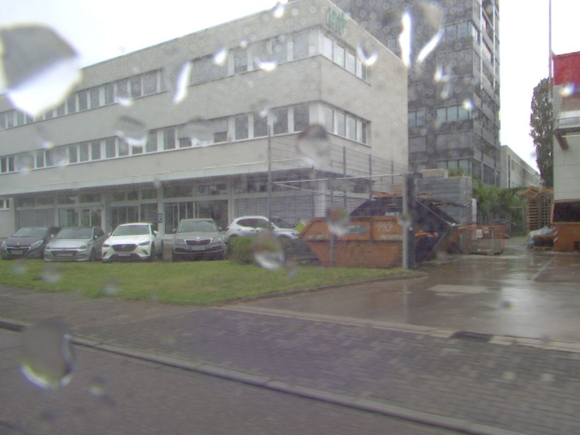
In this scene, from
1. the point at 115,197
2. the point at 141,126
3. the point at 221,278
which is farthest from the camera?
the point at 115,197

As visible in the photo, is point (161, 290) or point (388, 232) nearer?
point (161, 290)

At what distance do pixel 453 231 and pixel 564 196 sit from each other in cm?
1016

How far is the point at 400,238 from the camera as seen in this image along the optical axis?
12.7 metres

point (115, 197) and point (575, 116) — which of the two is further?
point (115, 197)

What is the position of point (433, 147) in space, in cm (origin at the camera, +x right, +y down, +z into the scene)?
(1895, -884, 5986)

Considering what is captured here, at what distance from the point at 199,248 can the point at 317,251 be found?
467cm

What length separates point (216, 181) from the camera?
26.8 meters

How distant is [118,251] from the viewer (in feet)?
54.0

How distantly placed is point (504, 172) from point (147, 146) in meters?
66.0

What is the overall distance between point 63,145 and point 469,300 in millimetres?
35211

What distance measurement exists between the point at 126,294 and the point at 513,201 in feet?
155

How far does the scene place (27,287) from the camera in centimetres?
1183

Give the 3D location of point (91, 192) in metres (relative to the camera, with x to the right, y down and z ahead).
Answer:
(-14.55, -1.79, 34.39)

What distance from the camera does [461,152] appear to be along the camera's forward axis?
5781 cm

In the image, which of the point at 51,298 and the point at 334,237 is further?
the point at 334,237

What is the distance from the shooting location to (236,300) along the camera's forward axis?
28.6 ft

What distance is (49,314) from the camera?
27.2 ft

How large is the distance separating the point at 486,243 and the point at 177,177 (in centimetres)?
1665

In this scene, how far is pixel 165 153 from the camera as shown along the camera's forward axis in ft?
96.7

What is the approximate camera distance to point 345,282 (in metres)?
10.0

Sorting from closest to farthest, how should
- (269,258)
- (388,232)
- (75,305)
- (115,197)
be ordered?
(75,305) → (388,232) → (269,258) → (115,197)

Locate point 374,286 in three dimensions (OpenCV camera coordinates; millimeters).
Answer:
(1864, 1445, 9991)
